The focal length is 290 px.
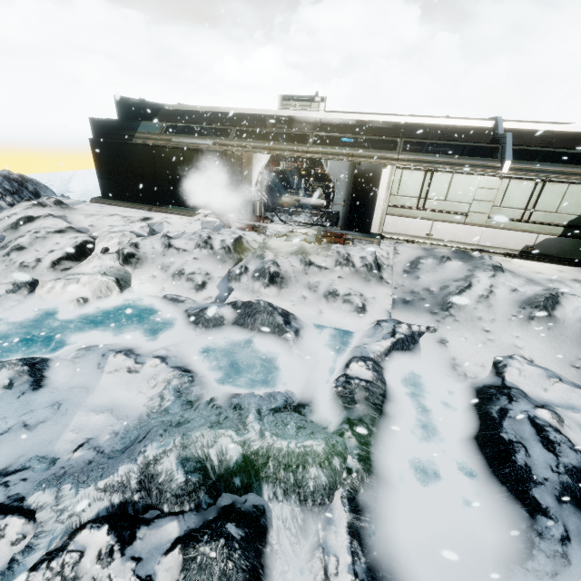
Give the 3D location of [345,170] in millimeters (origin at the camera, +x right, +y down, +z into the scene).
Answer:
(2139, -4684, 11312)

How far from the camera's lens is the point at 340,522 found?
3795mm

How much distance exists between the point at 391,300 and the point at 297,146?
7637mm

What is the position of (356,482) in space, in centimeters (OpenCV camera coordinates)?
(96, 281, 426)

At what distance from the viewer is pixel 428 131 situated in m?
12.3

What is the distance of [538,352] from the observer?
7.14 m

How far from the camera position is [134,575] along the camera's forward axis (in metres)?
3.05

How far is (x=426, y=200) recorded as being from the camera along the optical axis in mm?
11180

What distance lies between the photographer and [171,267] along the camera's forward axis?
955 centimetres

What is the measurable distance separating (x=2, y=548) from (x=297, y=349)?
5.27m

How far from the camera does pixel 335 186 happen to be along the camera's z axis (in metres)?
11.5

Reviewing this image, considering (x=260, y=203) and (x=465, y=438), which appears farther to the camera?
(x=260, y=203)

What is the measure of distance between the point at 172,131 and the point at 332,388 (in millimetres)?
20332

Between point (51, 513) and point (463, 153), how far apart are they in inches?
792

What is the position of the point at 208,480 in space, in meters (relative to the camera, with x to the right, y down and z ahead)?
(-1.13, 2.61, 3.99)

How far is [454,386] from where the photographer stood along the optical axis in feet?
21.1

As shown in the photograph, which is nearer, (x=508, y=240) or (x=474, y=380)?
(x=474, y=380)

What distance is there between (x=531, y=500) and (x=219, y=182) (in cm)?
1376

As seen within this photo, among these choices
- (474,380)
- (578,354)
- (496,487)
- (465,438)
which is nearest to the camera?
(496,487)

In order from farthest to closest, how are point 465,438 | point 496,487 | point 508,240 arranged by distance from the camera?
point 508,240
point 465,438
point 496,487

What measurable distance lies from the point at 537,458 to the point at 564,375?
3.26m

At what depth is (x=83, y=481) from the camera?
382 centimetres

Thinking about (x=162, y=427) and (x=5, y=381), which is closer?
(x=162, y=427)
